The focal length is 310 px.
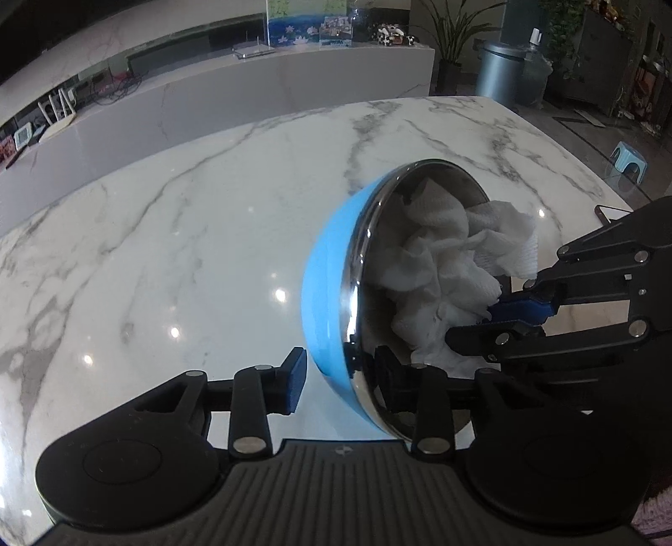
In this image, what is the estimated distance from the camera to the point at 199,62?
1.06 meters

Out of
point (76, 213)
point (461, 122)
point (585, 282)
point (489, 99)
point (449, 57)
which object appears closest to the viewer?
point (585, 282)

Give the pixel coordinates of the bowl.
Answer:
(332, 269)

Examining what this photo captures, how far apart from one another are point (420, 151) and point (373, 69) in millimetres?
1196

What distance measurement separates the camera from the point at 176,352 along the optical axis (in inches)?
7.54

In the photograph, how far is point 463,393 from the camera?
0.09 metres

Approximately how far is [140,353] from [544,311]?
0.832 ft

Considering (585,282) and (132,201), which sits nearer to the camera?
(585,282)

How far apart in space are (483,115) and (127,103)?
1.25 meters

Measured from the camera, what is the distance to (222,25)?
102.6 centimetres

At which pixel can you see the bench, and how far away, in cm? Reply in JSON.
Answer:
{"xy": [168, 235], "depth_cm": 25.8}

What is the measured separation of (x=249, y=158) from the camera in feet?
1.08

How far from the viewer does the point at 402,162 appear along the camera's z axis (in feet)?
1.08

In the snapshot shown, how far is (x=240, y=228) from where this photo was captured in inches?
10.32

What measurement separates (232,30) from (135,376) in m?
1.58

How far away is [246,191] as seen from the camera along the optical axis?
0.29 meters

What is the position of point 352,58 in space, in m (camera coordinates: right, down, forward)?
(0.047, -0.981, 1.141)

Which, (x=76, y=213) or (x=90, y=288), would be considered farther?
(x=76, y=213)

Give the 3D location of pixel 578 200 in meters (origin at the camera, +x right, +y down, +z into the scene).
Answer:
(0.308, -0.103, 0.312)
